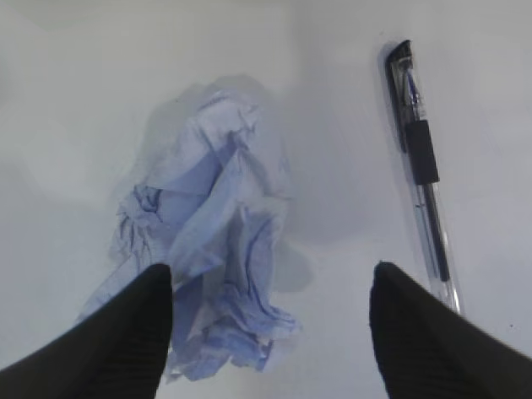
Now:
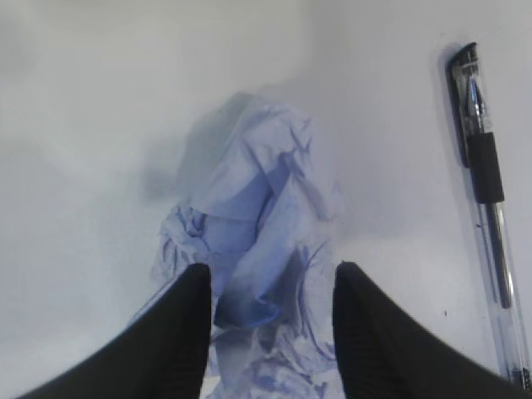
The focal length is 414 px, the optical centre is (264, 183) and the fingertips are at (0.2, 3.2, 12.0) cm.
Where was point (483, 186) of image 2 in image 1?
[419, 167]
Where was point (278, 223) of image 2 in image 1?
[222, 188]
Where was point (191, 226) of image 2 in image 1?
[146, 202]
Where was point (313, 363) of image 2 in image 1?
[258, 322]
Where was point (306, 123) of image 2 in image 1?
[254, 107]
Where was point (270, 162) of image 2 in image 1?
[219, 140]
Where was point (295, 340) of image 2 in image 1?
[240, 301]
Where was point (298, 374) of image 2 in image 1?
[244, 333]
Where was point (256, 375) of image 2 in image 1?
[206, 337]
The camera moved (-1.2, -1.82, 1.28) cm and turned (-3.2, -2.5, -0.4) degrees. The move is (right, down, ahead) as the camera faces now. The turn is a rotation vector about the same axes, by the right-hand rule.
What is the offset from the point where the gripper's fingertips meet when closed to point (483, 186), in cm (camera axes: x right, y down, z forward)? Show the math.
Match in image 1: (419, 167)
Lens distortion: small
Corrected for the turn = (419, 167) rotated by (3.2, 2.5, 0.4) degrees = (441, 144)
Disparity in x = 441 − 483 = -42 px
Pixels from centre = 441 − 264 = 177 px
Depth = (focal length × move right − pixels from centre × move ahead) / disparity = (414 × (-1.2) − 177 × 1.28) / (-42) = (-496.8 − 226.56) / (-42) = -723.36 / (-42) = 17.2 cm
Right of the camera = (x − centre x) × depth / focal length = (483 − 264) × 17.2 / 414 = 9.1 cm
Down from the camera = (y − centre y) × depth / focal length = (186 − 183) × 17.2 / 414 = 0.1 cm
From the fingertips = (right, down, depth) − fingertips = (9.1, 0.1, 17.2) − (0.2, 3.2, 12.0) = (8.9, -3.1, 5.2) cm
Between the fingers? no
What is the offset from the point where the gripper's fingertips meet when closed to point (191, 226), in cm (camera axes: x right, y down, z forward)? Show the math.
Match in image 1: (146, 202)
Lens distortion: small
Corrected for the turn = (146, 202) rotated by (3.2, 2.5, 0.4) degrees = (165, 178)
Disparity in y = 178 − 226 = -48 px
Pixels from centre = 178 − 183 = -5 px
Depth = (focal length × move down − pixels from centre × move ahead) / disparity = (414 × (-1.82) − (-5) × 1.28) / (-48) = (-753.48 − (-6.4)) / (-48) = -747.08 / (-48) = 15.6 cm
Right of the camera = (x − centre x) × depth / focal length = (191 − 264) × 15.6 / 414 = -2.8 cm
Down from the camera = (y − centre y) × depth / focal length = (226 − 183) × 15.6 / 414 = 1.6 cm
From the fingertips = (right, down, depth) − fingertips = (-2.8, 1.6, 15.6) − (0.2, 3.2, 12.0) = (-3.0, -1.6, 3.6) cm
Between the fingers? no
